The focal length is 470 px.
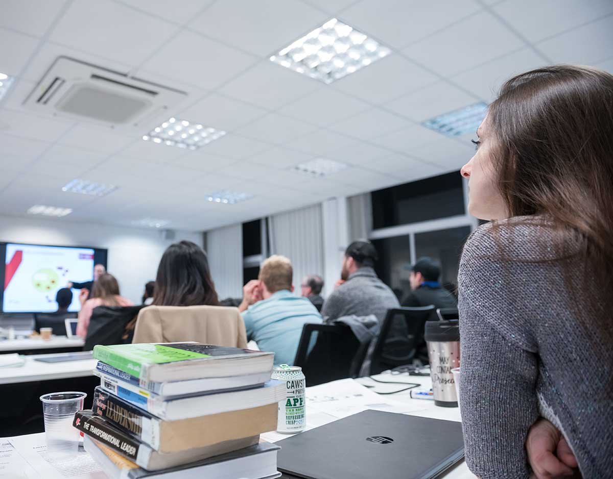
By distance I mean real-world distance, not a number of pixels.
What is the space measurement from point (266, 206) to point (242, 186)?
4.40 ft

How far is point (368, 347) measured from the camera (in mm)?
2322

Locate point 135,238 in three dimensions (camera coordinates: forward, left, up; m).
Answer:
(8.86, 3.21, 0.01)

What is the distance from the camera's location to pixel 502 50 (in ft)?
9.77

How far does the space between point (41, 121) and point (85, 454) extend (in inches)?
148

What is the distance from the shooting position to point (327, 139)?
447 cm

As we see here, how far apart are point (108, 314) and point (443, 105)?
9.52 ft

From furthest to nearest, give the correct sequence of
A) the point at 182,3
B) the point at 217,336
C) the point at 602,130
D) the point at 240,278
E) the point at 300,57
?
1. the point at 240,278
2. the point at 300,57
3. the point at 182,3
4. the point at 217,336
5. the point at 602,130

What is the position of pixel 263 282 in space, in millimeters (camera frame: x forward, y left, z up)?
(2592, 237, -239)

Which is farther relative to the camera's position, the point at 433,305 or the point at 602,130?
the point at 433,305

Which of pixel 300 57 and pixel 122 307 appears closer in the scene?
pixel 122 307

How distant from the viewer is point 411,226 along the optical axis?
6.68 m

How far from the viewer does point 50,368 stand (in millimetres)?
1827

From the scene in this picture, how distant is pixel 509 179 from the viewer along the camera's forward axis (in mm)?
725

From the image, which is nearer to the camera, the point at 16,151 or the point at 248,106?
the point at 248,106

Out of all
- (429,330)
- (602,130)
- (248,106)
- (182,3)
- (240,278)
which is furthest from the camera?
(240,278)

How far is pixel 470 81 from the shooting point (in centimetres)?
340

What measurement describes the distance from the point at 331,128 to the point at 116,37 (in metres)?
2.00

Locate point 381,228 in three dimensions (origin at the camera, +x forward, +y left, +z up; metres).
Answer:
(7.04, -1.12, 0.16)

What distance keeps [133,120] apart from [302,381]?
11.2 feet

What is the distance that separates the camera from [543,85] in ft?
2.33

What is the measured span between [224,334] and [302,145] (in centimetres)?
291

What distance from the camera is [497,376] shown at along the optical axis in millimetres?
610
